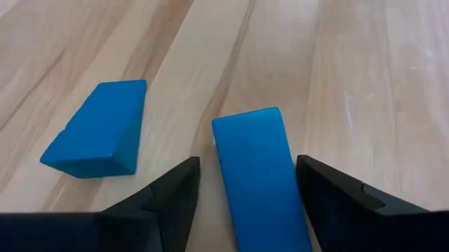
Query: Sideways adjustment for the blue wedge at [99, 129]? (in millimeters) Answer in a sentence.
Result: The horizontal offset in the image from the tool tip to the blue wedge at [99, 129] is 68 millimeters left.
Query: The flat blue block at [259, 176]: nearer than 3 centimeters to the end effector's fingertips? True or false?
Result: True.
